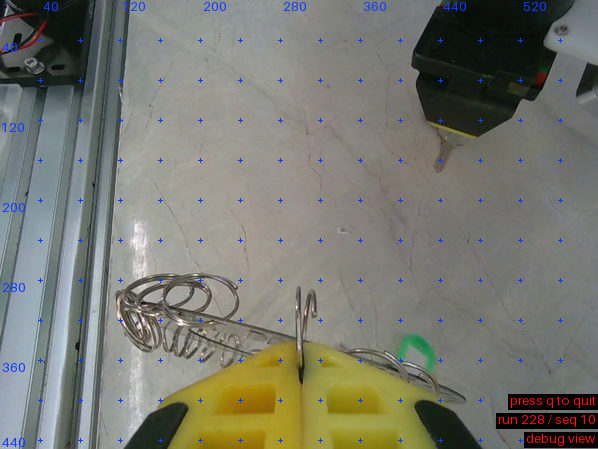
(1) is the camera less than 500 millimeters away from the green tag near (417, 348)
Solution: Yes.
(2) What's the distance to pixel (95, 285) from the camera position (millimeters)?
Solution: 244 millimeters.
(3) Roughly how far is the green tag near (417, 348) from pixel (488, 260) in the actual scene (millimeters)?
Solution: 85 millimeters.
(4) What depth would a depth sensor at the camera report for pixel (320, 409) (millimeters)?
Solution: 62 millimeters.
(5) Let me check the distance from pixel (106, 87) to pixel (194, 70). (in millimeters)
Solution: 76 millimeters.
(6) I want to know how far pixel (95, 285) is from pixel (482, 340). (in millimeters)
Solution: 259 millimeters.
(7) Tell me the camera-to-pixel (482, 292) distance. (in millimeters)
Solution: 252 millimeters.
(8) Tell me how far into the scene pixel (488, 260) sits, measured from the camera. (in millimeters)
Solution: 262 millimeters.
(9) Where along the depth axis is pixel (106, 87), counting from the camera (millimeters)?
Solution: 311 millimeters.
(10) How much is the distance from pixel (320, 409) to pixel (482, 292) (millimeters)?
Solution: 228 millimeters.
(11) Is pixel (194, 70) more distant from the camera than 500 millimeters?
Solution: No.
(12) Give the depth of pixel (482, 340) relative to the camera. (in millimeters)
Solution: 239 millimeters.
